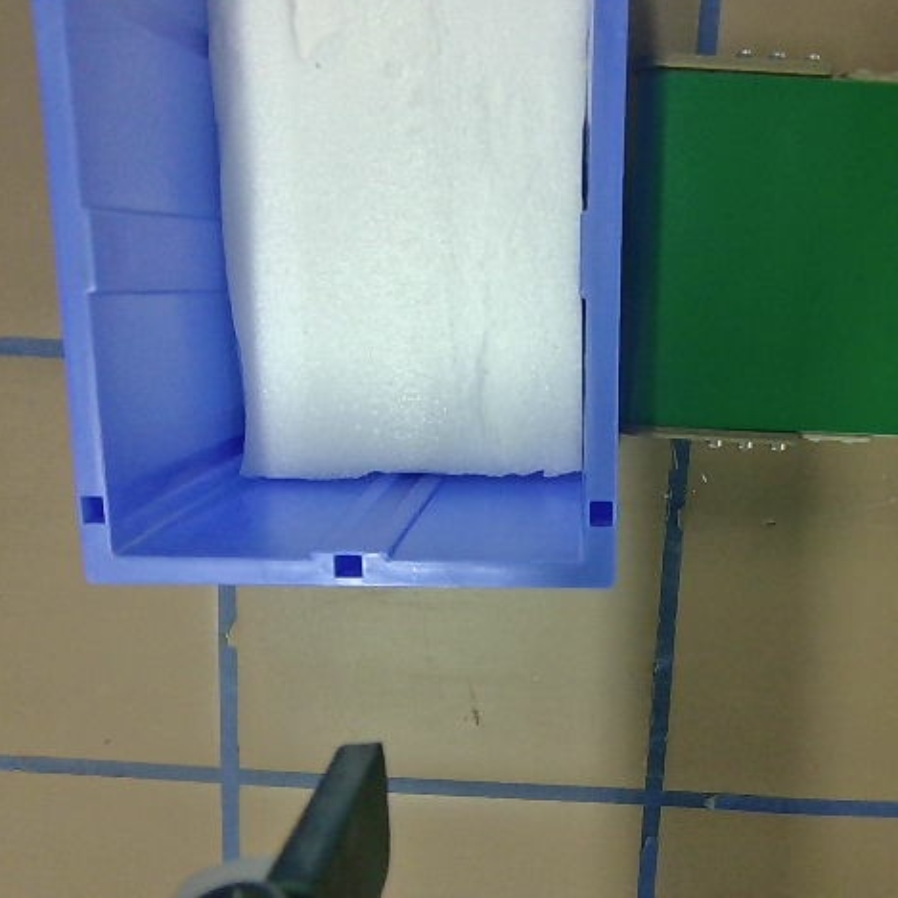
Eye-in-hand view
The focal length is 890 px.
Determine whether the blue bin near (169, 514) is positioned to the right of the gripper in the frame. nope
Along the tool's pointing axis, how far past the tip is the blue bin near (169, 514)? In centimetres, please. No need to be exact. Approximately 21cm.
